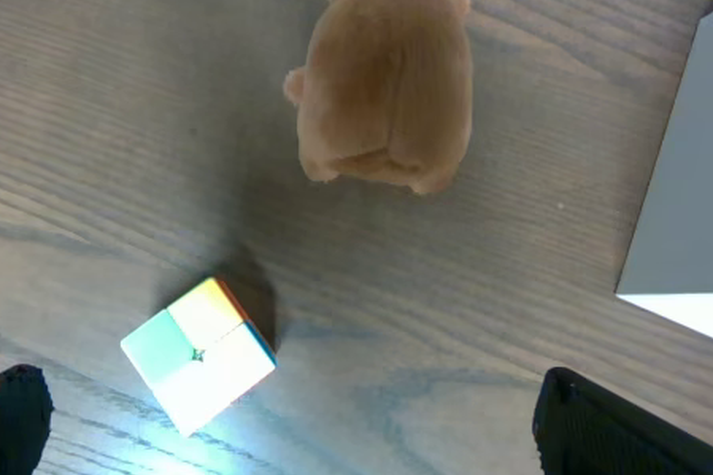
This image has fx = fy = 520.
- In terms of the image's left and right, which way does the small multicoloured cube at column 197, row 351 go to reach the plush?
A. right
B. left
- A
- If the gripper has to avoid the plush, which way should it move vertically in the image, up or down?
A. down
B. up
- A
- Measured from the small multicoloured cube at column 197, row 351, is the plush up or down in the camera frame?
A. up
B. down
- A
